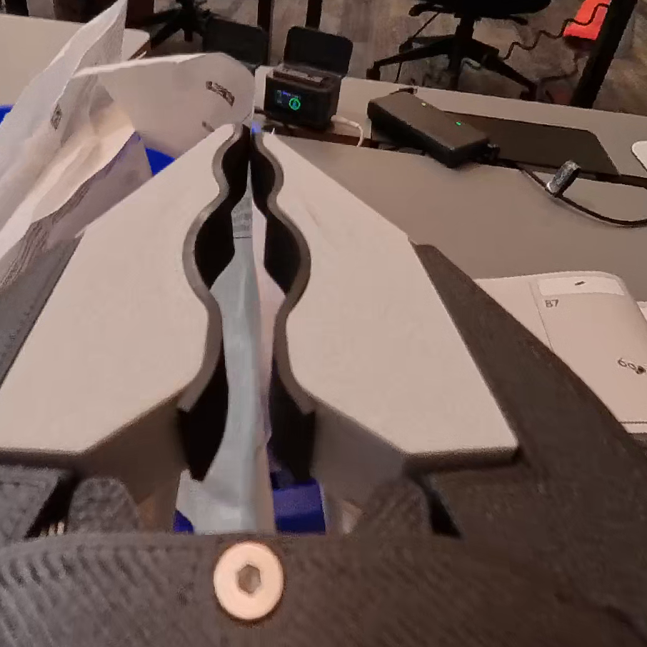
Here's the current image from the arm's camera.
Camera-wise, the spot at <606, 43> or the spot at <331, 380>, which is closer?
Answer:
The spot at <331, 380> is closest.
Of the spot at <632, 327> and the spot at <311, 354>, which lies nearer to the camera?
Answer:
The spot at <311, 354>, I think.
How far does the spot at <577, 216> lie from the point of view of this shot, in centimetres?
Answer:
I'd estimate 54.8 cm.
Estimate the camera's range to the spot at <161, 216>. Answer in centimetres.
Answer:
9.7 cm, roughly.
